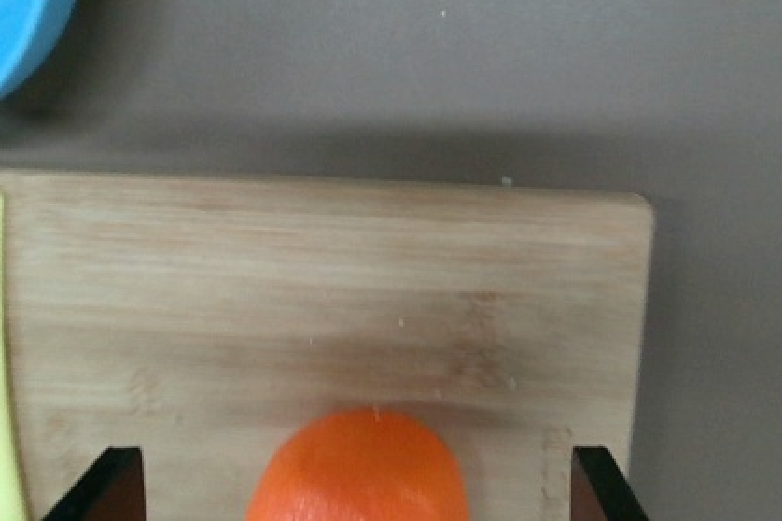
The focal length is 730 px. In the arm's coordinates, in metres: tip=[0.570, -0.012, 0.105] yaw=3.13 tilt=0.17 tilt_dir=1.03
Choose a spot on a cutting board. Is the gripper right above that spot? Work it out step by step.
Cutting board: at (363, 294)
Where the gripper would land: (399, 302)
Offset right in the picture: about -0.013 m
Offset up in the picture: about 0.003 m
Picture right, in the arm's axes = (cos(yaw), sin(yaw)) = (cos(3.13), sin(3.13)) = (-1.000, 0.012)
Picture up, in the arm's axes = (-sin(yaw), cos(yaw)) = (-0.012, -1.000)
Move = offset right * picture right + offset up * picture up = -0.013 * (-1.000, 0.012) + 0.003 * (-0.012, -1.000) = (0.013, -0.003) m
Target = tip + move = (0.570, -0.012) + (0.013, -0.003) = (0.583, -0.015) m
Distance to move = sqrt(0.013^2 + (-0.003)^2) = 0.013 m
Lined up (within 0.02 m)? 0.013 < 0.02, so yes
